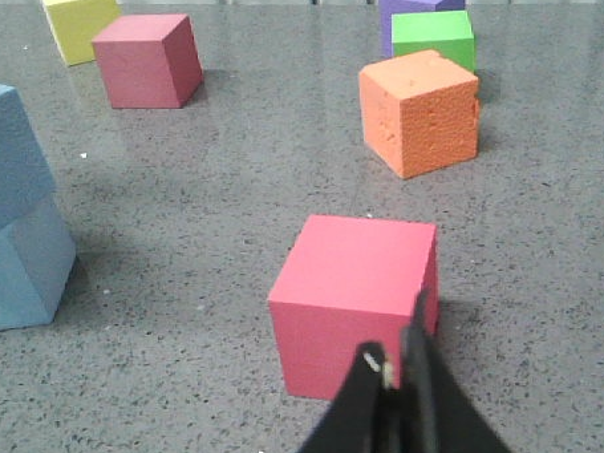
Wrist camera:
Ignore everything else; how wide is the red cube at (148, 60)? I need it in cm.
8.2 centimeters.
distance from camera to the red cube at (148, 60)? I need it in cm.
52.9 centimeters.
